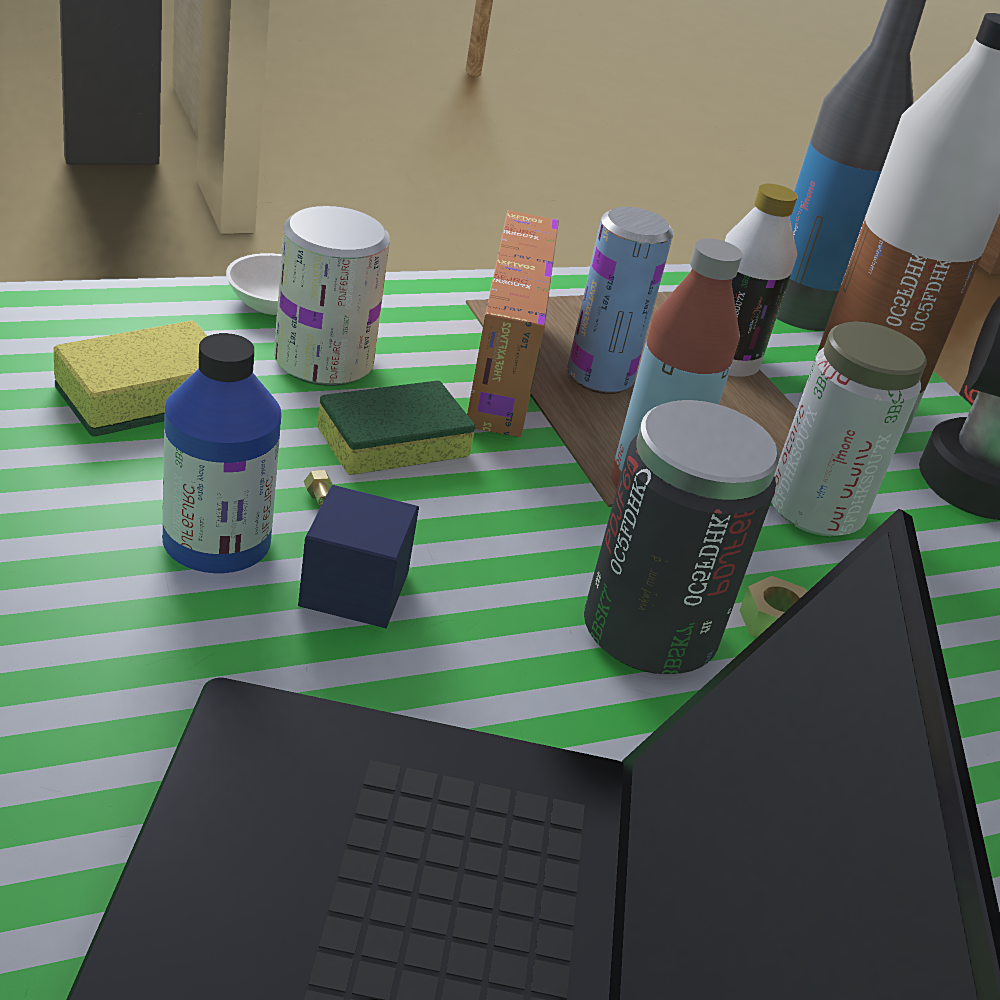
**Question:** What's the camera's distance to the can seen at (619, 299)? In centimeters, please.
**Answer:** roughly 96.3 centimeters

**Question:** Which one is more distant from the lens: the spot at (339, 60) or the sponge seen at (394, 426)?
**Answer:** the spot at (339, 60)

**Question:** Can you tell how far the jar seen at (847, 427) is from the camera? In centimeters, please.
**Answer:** roughly 85.7 centimeters

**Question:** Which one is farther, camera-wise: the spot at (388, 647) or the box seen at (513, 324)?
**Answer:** the box seen at (513, 324)

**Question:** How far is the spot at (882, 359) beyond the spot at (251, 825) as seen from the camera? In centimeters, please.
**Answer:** roughly 21.4 centimeters

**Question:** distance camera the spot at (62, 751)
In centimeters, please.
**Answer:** roughly 66.0 centimeters

